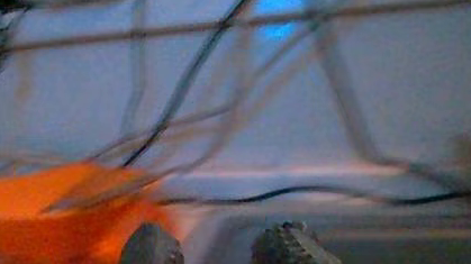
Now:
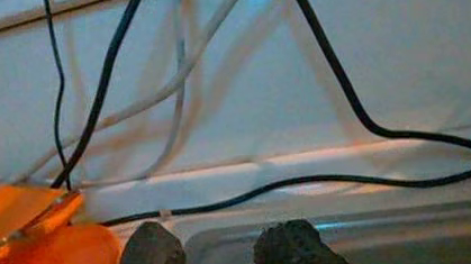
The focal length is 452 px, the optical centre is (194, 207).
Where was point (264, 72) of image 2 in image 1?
[295, 102]
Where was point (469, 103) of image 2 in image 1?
[445, 146]
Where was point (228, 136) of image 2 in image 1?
[260, 146]
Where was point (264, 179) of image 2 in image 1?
[284, 183]
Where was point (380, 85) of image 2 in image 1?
[381, 123]
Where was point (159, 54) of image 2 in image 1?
[217, 77]
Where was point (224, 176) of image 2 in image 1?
[252, 177]
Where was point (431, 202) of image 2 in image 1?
[407, 215]
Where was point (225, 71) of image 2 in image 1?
[265, 97]
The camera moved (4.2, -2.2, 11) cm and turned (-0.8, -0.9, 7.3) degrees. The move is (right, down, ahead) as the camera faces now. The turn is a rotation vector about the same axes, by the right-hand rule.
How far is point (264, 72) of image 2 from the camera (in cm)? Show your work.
Match in image 1: (295, 102)
Lens distortion: small
Corrected for the turn = (295, 102) rotated by (0.8, 0.9, -7.3) degrees = (288, 82)
Disparity in x = 288 - 264 = 24 px
Pixels from centre = 288 - 194 = 94 px
Depth = (focal length × move right - pixels from centre × move ahead) / disparity = (452 × 4.2 - 94 × 11) / 24 = (1898.4 - 1034) / 24 = 864.4 / 24 = 36.0 cm
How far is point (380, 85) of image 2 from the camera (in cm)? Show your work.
Match in image 1: (381, 123)
Lens distortion: small
Corrected for the turn = (381, 123) rotated by (0.8, 0.9, -7.3) degrees = (377, 92)
Disparity in y = 92 - 85 = 7 px, too small to triangulate
Depth ≈ 34.8 cm
